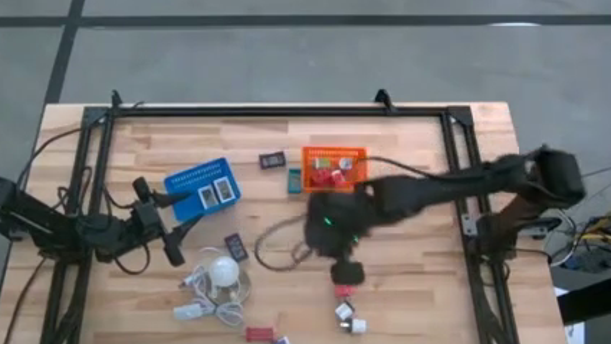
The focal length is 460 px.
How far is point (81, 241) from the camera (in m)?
0.845
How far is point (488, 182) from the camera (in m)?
0.672
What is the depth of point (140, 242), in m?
0.882
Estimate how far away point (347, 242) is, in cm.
85.0
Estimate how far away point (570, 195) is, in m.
0.663
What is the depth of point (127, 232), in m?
0.873
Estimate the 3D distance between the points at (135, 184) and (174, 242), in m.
0.140
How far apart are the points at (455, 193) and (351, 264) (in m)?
0.243
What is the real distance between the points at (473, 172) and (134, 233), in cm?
60.4
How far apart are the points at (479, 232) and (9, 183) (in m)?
0.870
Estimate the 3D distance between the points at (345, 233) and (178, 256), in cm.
31.5
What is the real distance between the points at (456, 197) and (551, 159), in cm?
14.8
